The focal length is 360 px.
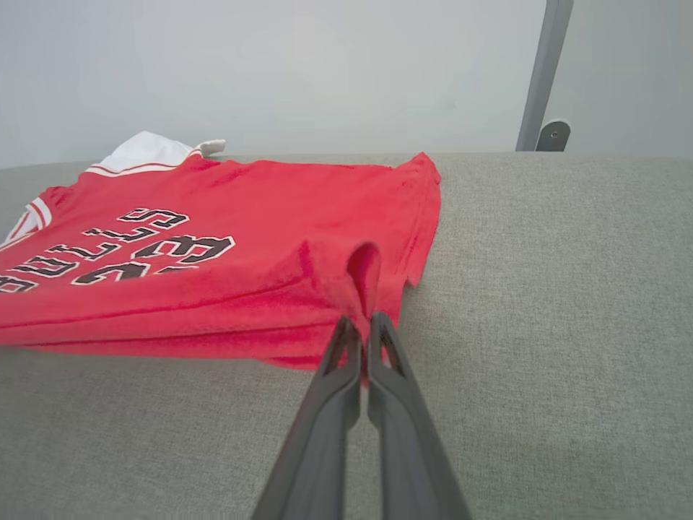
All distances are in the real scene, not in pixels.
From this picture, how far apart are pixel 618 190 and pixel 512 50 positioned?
25.3cm

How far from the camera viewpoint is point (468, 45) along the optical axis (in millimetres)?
453

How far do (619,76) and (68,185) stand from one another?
0.779 meters

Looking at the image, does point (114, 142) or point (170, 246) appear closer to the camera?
point (170, 246)

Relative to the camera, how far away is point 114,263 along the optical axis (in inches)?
11.17

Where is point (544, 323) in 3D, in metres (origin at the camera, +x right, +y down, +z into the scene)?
(0.130, 0.041, 0.227)

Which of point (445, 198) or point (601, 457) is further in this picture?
point (445, 198)

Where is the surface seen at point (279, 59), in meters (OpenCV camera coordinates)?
(-0.096, -0.289, 0.512)

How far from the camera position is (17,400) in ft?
0.831

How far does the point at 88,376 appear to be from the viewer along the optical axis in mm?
254

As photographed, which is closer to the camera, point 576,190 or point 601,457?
point 601,457

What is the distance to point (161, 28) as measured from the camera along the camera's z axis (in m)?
0.506

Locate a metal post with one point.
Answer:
(543, 71)

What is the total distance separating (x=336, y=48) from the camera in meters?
0.487

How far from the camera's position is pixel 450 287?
254mm

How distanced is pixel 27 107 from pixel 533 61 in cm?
85.5

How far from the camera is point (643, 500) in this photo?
16.5 centimetres

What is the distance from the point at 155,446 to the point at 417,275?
20.2 centimetres
